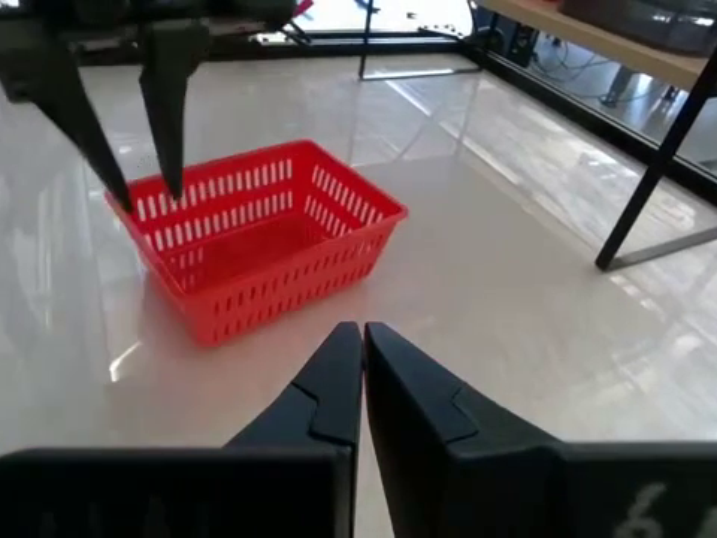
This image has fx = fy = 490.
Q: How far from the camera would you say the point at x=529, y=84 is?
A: 0.686 metres
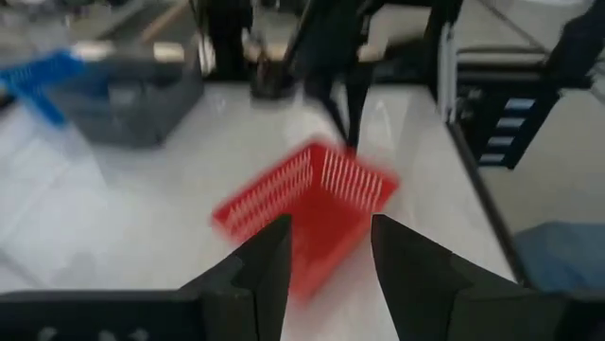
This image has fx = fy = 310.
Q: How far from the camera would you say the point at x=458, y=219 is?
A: 0.350 metres
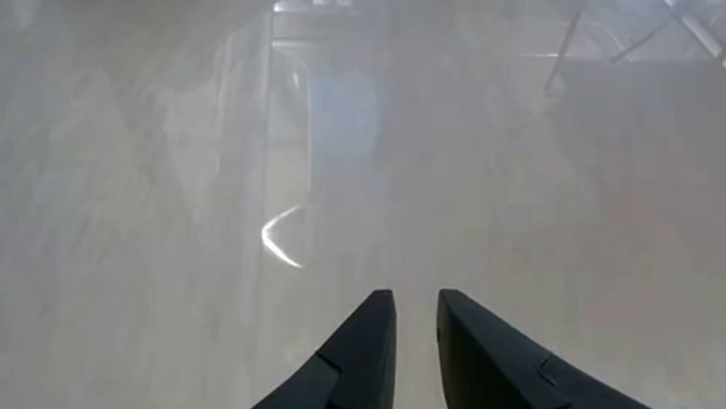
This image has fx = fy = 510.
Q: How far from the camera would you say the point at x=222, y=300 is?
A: 0.192 metres
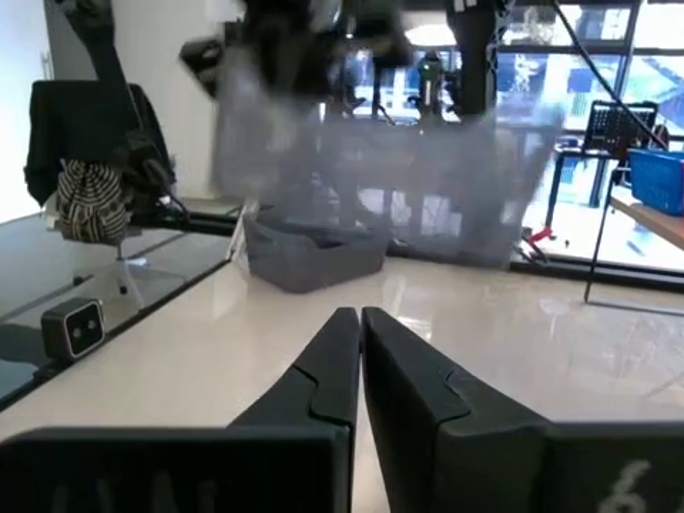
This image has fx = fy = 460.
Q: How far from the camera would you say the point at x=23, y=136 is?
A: 3.069 metres
